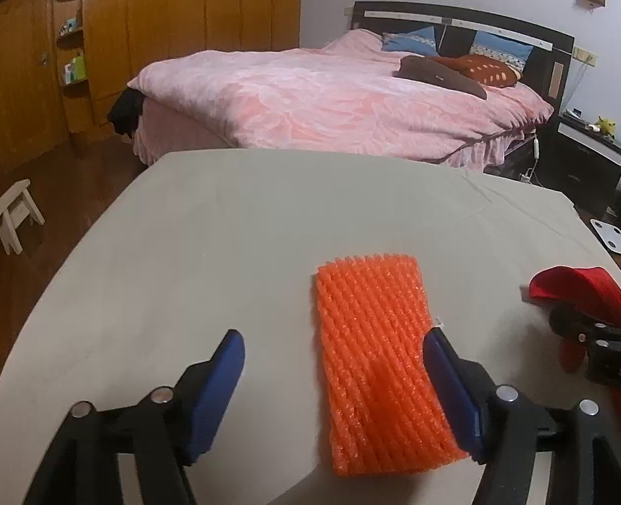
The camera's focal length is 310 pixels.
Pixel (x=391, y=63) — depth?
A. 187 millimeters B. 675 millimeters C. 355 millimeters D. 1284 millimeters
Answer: D
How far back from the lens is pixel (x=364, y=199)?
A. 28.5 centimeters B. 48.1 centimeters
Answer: A
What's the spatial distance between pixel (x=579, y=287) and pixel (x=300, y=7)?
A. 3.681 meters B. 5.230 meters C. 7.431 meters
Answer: A
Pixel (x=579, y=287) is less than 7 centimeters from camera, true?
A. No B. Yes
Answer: A
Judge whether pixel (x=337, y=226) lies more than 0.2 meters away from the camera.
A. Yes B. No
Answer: A
